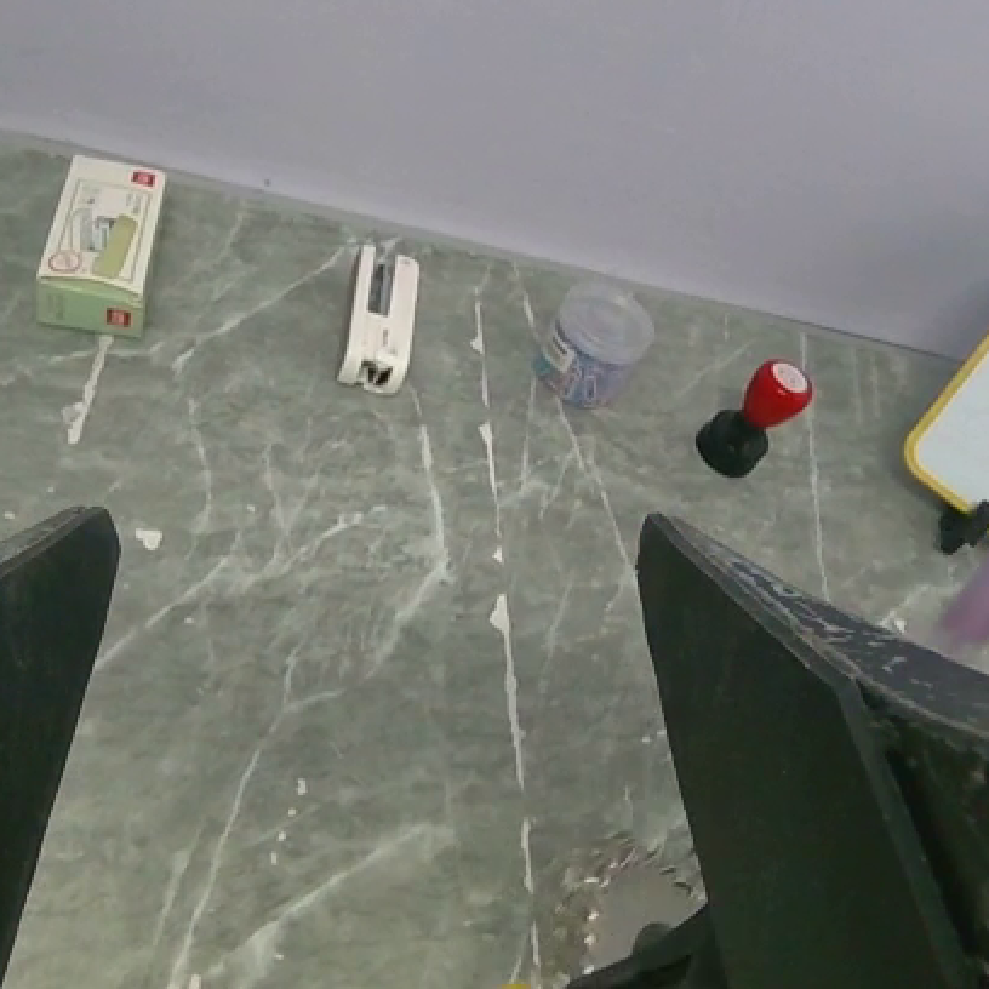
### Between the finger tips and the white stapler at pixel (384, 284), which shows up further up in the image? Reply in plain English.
The white stapler at pixel (384, 284) is further up in the image.

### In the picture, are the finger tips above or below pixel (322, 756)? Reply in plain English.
The finger tips appear above pixel (322, 756) in the picture.

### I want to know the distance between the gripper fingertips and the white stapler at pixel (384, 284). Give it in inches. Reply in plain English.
The straight-line distance between the gripper tips and the white stapler at pixel (384, 284) is 17.3in.

